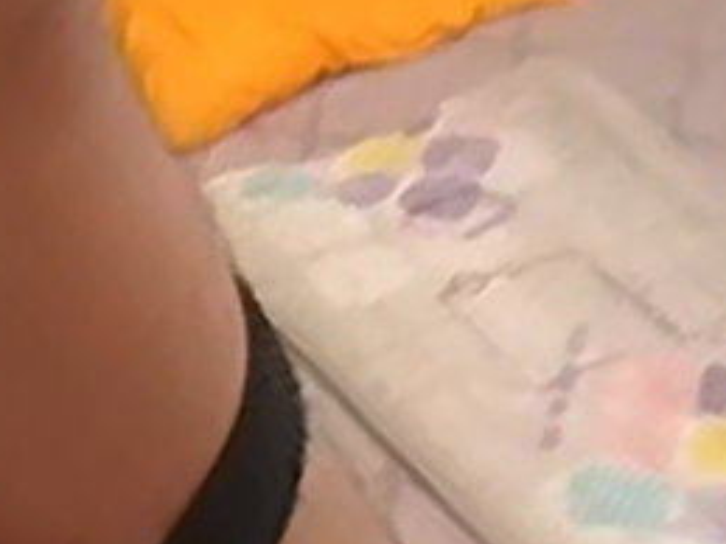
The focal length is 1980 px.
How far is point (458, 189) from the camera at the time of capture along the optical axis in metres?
2.010

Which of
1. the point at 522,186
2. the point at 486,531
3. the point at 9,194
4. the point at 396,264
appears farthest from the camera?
the point at 522,186

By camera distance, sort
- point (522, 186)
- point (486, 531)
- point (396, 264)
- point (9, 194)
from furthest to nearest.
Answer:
point (522, 186), point (396, 264), point (486, 531), point (9, 194)

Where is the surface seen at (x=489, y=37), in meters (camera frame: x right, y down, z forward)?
(0.131, -0.245, 2.123)

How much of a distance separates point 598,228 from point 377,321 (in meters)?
0.261

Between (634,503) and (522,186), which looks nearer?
(634,503)

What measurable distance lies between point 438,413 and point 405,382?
44 mm

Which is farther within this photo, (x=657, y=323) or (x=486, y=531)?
(x=657, y=323)

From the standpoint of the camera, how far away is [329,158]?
6.838ft

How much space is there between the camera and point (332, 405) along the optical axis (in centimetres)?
173.5

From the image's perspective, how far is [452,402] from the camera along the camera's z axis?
1.737 m

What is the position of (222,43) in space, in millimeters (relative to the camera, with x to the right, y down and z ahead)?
(-154, -250, 2189)

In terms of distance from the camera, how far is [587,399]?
174.3 centimetres

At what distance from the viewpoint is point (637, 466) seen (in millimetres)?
1690

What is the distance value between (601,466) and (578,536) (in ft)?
0.300

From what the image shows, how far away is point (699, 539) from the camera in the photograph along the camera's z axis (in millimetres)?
1612

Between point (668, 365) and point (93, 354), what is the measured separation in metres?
1.576

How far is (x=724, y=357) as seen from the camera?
1743 millimetres

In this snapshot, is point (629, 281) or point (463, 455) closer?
point (463, 455)

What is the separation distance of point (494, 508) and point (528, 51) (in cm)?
63.9

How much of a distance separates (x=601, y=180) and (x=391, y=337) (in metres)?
0.395

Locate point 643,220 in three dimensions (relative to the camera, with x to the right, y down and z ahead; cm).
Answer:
(26.5, -4.8, 191.9)

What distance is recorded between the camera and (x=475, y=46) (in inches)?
83.71
